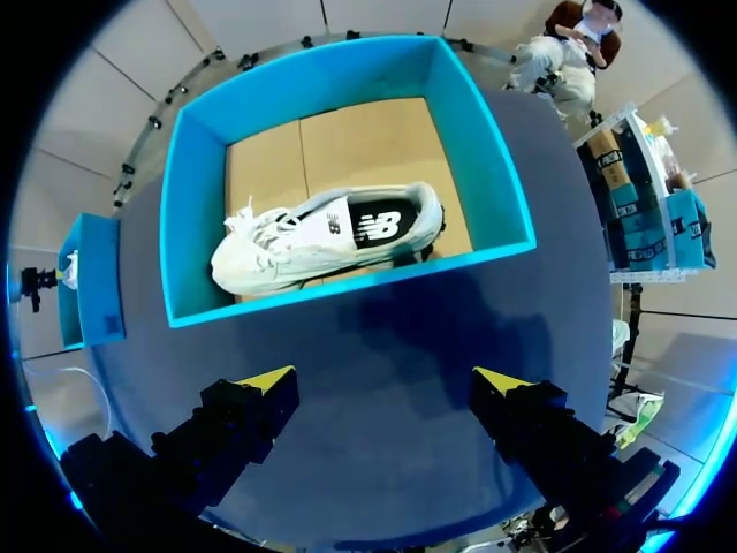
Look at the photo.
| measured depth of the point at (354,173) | 31.9 cm |
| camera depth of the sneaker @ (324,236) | 21.9 cm |
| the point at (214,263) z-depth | 25.4 cm |
